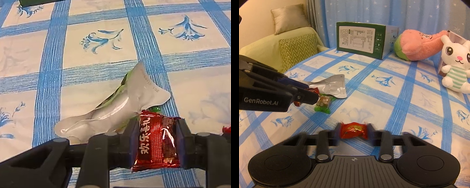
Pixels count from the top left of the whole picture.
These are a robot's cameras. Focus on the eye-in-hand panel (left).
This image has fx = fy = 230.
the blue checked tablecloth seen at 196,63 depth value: 25.6 centimeters.
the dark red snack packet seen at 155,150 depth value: 14.5 centimeters.
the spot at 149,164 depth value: 14.4 centimeters.
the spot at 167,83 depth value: 24.3 centimeters.
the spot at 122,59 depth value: 26.9 centimeters.
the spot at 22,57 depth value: 28.8 centimeters.
